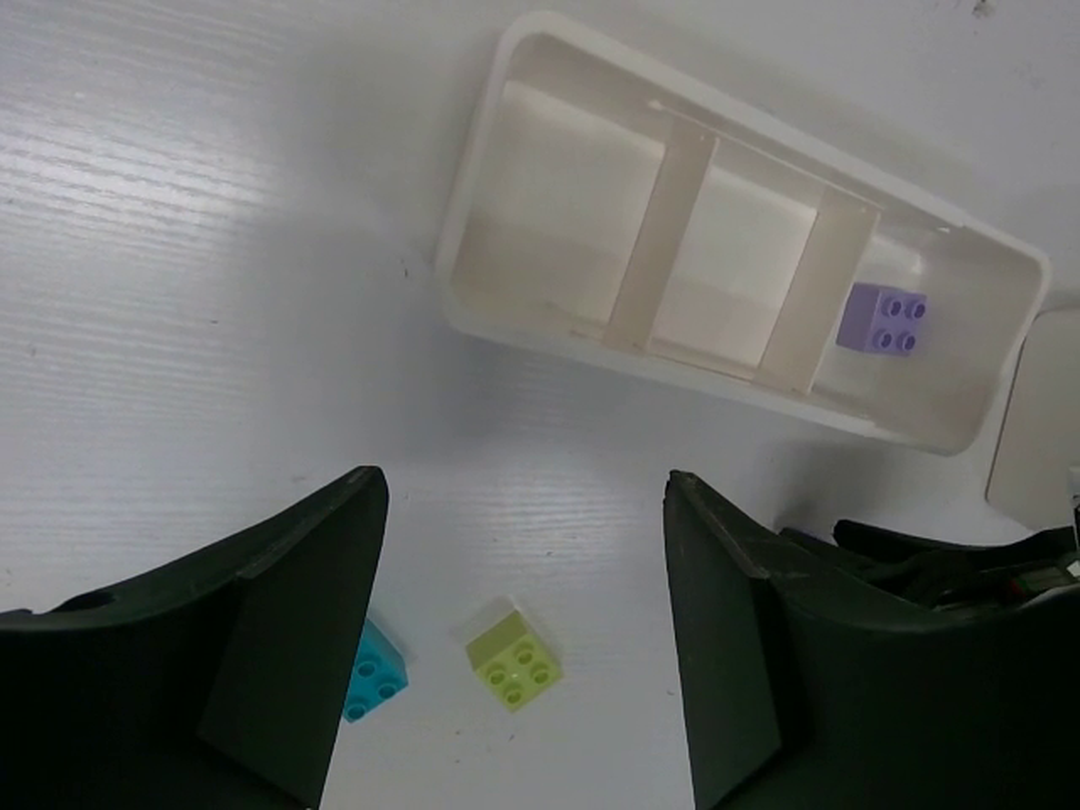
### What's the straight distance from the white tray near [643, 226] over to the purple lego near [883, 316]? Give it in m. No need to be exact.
Around 0.13 metres, point to point.

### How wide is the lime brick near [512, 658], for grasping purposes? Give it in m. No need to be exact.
Probably around 0.03 metres.

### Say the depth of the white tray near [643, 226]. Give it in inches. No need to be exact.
About 11 inches.

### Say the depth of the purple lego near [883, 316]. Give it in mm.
It's 324 millimetres away.

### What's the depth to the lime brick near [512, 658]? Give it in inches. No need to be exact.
It's about 12 inches away.

